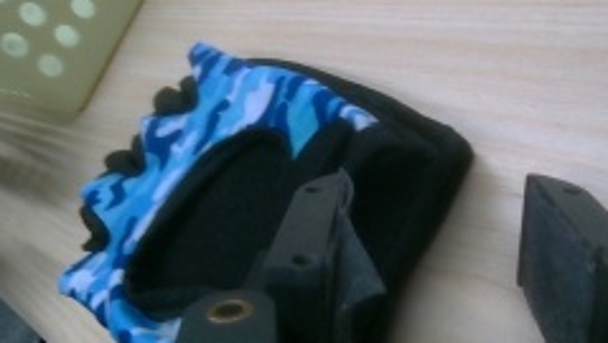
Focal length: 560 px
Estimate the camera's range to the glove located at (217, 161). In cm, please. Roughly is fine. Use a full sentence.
Measured from the camera, the glove located at (217, 161) is 15 cm away.

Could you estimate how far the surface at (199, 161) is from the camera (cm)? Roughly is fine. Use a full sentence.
The distance from the camera to the surface at (199, 161) is 16 cm.

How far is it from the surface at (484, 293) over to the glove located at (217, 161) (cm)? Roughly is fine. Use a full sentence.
A string stretched from the surface at (484, 293) to the glove located at (217, 161) would measure 8 cm.

